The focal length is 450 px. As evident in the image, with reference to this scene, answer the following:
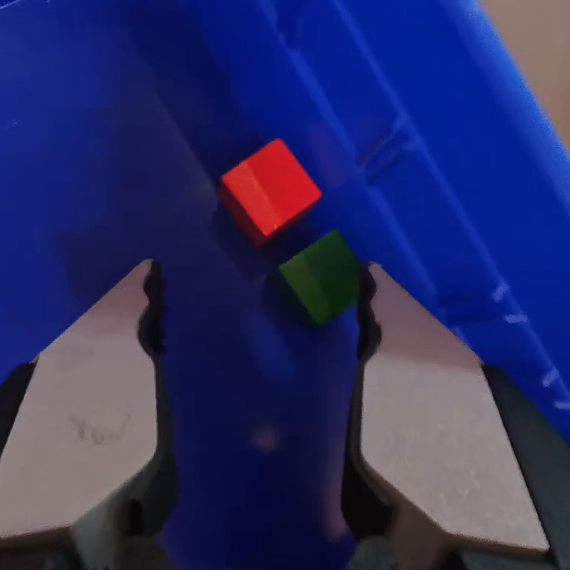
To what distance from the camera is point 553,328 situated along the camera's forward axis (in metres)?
0.106

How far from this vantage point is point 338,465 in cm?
17.3

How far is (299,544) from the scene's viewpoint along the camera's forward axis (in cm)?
16.7

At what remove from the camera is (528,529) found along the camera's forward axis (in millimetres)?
63

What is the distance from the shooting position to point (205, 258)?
0.174 m

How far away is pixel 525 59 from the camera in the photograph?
0.208 metres

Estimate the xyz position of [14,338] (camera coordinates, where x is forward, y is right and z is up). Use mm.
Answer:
(159, -99, -20)

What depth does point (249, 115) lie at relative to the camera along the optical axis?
182 millimetres

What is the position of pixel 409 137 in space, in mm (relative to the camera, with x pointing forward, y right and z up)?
(113, 30, 36)

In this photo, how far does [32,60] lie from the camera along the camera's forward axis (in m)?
0.171

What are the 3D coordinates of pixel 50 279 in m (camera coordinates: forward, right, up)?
(0.163, -0.088, 0.002)

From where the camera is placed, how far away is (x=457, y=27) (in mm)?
89
